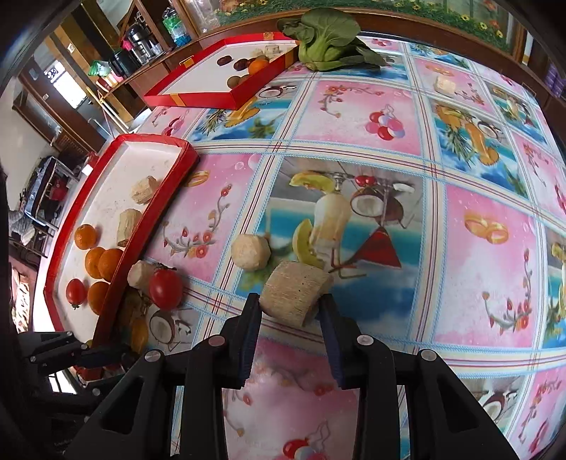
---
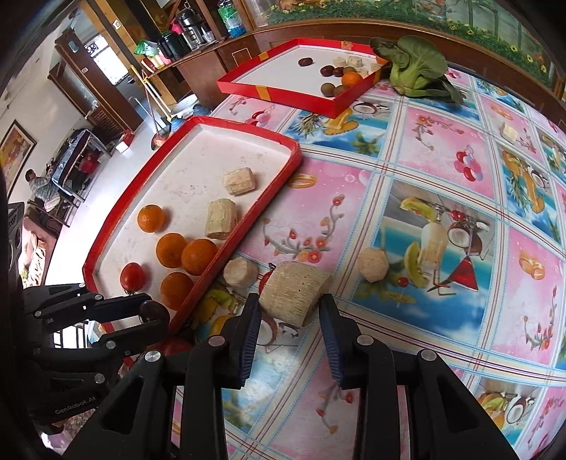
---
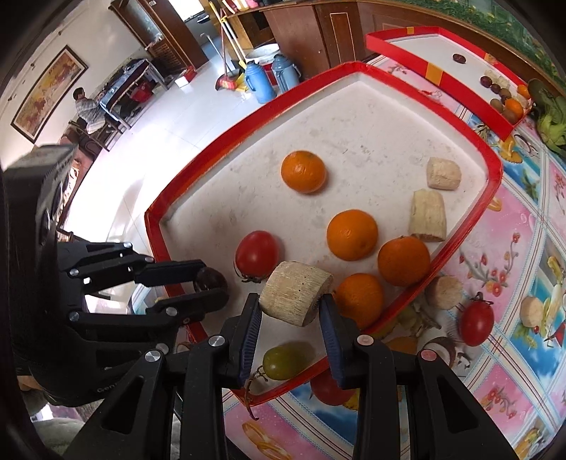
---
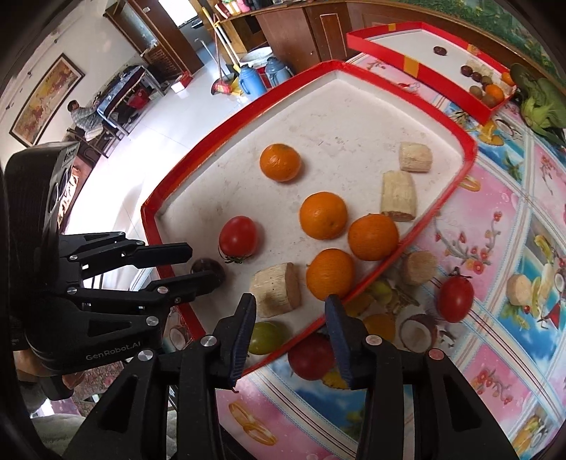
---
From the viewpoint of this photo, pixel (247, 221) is 17 cm away.
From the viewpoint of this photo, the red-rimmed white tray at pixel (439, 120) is 15 cm away.
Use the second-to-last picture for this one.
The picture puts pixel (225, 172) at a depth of 21 cm.
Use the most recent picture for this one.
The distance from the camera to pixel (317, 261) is 14 cm.
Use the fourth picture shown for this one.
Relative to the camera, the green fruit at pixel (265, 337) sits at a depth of 14 cm.
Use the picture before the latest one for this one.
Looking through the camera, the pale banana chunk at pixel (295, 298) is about 11 cm away.
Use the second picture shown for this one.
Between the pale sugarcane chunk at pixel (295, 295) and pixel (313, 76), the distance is 37 cm.
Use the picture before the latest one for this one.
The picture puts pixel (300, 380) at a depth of 12 cm.
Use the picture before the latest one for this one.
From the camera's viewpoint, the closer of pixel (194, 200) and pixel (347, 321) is pixel (347, 321).
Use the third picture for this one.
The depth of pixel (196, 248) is 19 cm.
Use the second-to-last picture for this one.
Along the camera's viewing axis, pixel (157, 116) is 204 cm out.
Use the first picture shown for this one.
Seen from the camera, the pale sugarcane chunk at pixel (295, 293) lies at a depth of 11 cm.
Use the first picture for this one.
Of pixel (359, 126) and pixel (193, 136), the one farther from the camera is pixel (193, 136).
